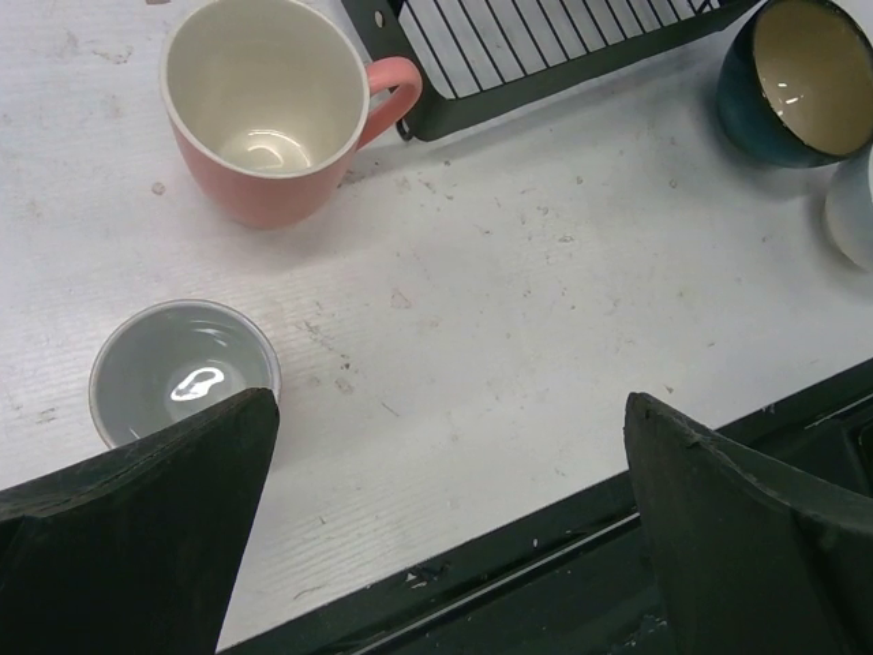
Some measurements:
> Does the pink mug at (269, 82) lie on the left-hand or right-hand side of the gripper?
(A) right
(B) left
B
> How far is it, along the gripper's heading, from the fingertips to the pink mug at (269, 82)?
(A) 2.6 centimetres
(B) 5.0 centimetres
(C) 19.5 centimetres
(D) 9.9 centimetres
C
